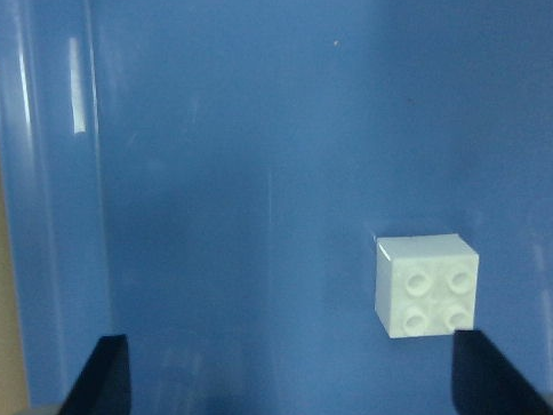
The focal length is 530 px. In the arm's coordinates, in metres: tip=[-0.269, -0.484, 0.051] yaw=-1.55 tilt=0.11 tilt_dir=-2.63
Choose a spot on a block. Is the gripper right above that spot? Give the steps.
Block: at (426, 272)
Spot straight below the gripper: (270, 271)
Offset right in the image ≈ 0.054 m
Offset up in the image ≈ 0.007 m
Image right, in the arm's axes = (cos(yaw), sin(yaw)) = (cos(-1.55), sin(-1.55)) = (0.021, -1.000)
Image up, in the arm's axes = (-sin(yaw), cos(yaw)) = (1.000, 0.021)
Move = offset right × image right + offset up × image up = 0.054 × (0.021, -1.000) + 0.007 × (1.000, 0.021) = (0.008, -0.054) m
Target = tip + move = (-0.269, -0.484) + (0.008, -0.054) = (-0.261, -0.538) m
Distance to move = √(0.008² + (-0.054)²) = 0.055 m
Lined up (within 0.02 m)? 0.055 ≥ 0.02, so no
